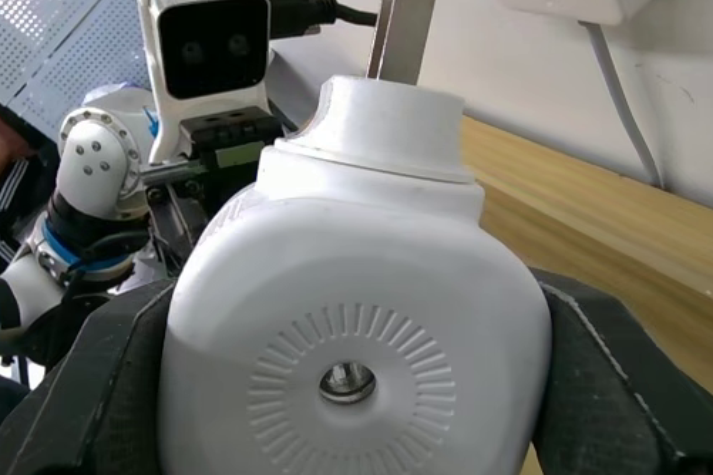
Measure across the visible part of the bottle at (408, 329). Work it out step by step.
Real span ≈ 5.5 cm
Endpoints: (173, 293), (549, 352)
Span in the image = √((549 - 173)² + (352 - 293)²) = 381 px
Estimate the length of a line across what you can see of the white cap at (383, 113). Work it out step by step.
Real span ≈ 1.3 cm
Endpoints: (373, 167), (389, 82)
Span in the image = √((389 - 373)² + (167 - 82)²) = 86 px
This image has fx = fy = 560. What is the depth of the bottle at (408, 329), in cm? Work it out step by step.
Distance = focal length · real span / span in the image = 560 · 5.5 / 381 = 8.1 cm
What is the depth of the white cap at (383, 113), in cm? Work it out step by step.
Distance = focal length · real span / span in the image = 560 · 1.3 / 86 = 8.5 cm
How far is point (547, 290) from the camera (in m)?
0.085
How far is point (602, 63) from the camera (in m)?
0.349
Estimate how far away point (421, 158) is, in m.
0.081
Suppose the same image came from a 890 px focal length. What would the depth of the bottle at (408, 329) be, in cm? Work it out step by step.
Distance = focal length · real span / span in the image = 890 · 5.5 / 381 = 12.8 cm
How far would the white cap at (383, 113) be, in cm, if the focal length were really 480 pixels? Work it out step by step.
Distance = focal length · real span / span in the image = 480 · 1.3 / 86 = 7.3 cm
